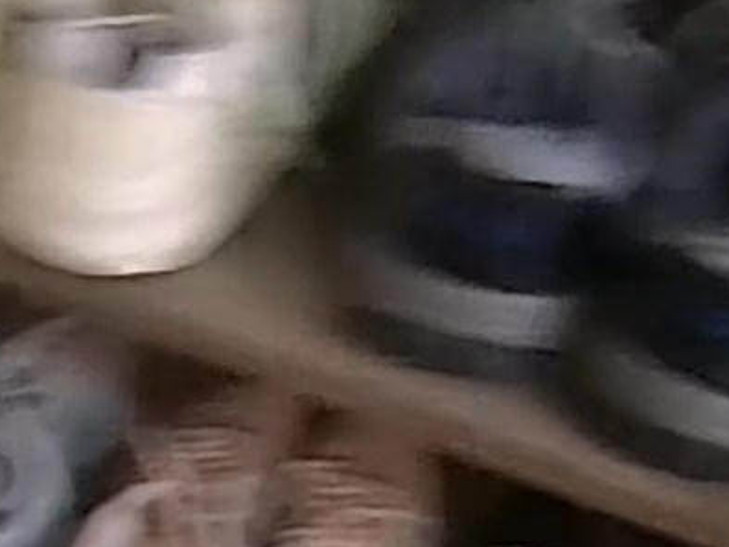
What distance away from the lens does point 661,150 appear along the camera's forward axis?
49.8 cm

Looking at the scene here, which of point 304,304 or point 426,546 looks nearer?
point 304,304

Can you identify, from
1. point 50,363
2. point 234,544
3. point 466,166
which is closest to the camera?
point 466,166

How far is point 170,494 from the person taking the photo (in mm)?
785

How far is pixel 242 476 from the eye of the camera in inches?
31.51

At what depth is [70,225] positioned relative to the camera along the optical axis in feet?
1.632

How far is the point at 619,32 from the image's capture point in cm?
51.0

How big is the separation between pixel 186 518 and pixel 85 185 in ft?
1.129

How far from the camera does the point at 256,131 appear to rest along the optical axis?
0.515m

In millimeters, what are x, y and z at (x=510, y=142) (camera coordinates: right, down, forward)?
(48, -43, 458)

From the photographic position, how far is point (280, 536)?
30.69 inches

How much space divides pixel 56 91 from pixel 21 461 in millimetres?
347

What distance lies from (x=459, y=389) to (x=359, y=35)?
5.83 inches

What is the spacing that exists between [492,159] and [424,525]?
1.436 ft

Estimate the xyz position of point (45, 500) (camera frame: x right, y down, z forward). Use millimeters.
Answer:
(-183, 130, 770)

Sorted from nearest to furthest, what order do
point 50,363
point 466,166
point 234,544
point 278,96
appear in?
point 466,166
point 278,96
point 234,544
point 50,363

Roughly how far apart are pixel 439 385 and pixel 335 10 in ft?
0.506

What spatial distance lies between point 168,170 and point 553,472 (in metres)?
0.182

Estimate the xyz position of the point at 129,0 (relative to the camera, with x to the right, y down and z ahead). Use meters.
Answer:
(-0.087, -0.101, 0.501)

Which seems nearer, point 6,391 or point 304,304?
point 304,304

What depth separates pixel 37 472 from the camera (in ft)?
2.517

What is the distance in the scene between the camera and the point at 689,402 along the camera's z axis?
0.488 meters
